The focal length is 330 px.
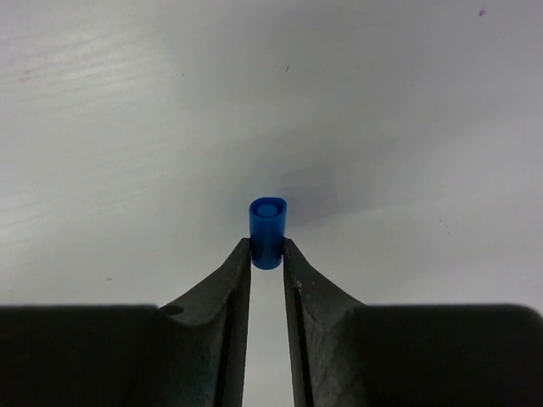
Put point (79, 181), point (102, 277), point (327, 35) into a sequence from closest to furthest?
point (327, 35) < point (79, 181) < point (102, 277)

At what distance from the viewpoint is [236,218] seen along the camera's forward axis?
6.31 inches

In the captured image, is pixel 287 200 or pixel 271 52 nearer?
pixel 271 52

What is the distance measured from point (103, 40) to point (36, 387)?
0.11 m

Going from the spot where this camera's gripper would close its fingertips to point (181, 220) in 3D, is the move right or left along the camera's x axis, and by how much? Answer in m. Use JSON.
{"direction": "left", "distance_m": 0.040}

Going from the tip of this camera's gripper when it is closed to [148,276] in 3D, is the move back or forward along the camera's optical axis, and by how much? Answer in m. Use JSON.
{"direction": "forward", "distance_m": 0.027}

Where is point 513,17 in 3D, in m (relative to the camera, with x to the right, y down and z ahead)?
(0.090, -0.069, 0.121)

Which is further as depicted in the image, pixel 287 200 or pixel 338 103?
pixel 287 200

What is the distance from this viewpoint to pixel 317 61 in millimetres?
121

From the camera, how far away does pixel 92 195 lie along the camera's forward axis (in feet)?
0.46

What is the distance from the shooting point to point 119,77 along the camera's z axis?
4.53 inches

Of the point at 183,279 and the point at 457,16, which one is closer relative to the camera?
the point at 457,16

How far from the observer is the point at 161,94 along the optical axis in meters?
0.12

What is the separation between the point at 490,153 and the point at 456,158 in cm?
1.8

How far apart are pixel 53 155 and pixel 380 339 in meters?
0.14

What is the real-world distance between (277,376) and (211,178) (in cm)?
19.2

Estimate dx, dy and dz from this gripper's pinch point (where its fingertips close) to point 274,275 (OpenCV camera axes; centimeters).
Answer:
(0.4, 2.0, 4.0)

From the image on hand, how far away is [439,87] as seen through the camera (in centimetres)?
13.4

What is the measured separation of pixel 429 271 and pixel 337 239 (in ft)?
0.24

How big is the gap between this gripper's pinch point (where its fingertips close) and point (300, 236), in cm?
3.1

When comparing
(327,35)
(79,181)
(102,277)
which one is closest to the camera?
(327,35)

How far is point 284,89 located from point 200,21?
37 millimetres

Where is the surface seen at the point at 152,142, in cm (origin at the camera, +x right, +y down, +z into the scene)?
(-4.7, -2.4, 13.1)

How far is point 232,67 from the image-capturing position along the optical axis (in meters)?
0.12

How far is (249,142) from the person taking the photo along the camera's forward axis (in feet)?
0.45

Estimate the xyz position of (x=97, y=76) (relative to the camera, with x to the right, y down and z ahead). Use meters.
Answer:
(-0.060, -0.044, 0.114)

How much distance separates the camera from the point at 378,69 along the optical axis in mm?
126
